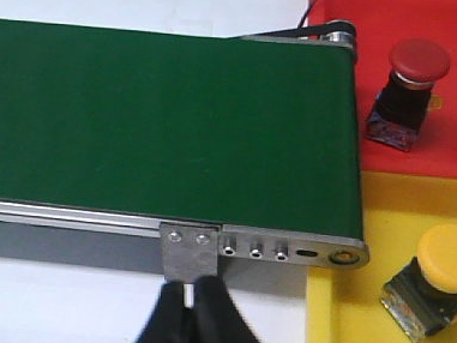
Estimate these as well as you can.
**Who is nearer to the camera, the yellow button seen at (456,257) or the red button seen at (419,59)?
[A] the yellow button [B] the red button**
A

